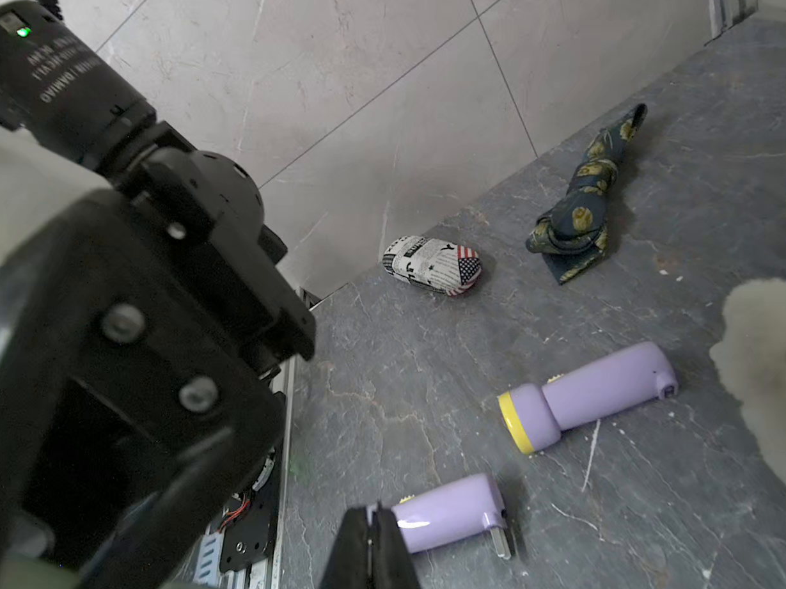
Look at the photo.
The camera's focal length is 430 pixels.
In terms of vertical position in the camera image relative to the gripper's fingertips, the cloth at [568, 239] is further up.
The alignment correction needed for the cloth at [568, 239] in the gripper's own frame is 19 cm to the right and 7 cm down.
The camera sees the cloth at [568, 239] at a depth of 43 cm.
